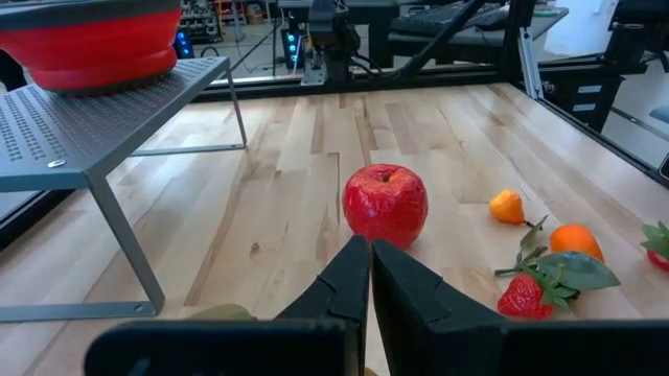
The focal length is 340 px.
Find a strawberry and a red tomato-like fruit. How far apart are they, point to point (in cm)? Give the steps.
Strawberry: pixel (518, 303), depth ≈ 24.1 cm
Red tomato-like fruit: pixel (384, 200), depth ≈ 28.7 cm
Gap in the image plane ≈ 11.7 cm
Depth gap = 28.7 - 24.1 = 4.6 cm
Distance = √(gap in the image plane² + depth gap²) = √(11.7² + 4.6²) = 12.6 cm
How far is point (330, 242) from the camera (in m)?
0.360
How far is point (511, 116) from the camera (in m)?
0.578
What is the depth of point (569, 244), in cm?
27.9
